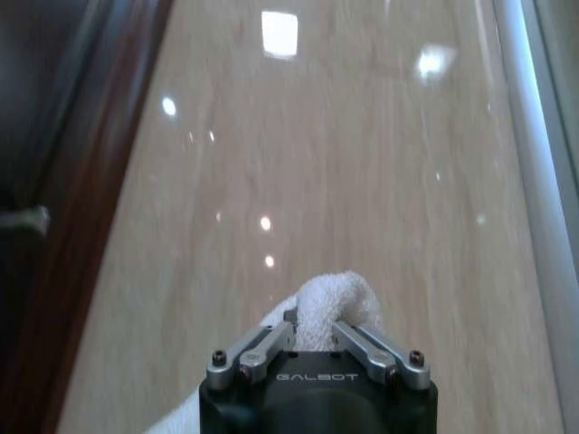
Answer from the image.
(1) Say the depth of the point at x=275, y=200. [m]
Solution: I'd estimate 0.311 m.
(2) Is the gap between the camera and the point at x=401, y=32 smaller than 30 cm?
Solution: No.
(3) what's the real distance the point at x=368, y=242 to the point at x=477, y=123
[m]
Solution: About 0.188 m, straight-line.
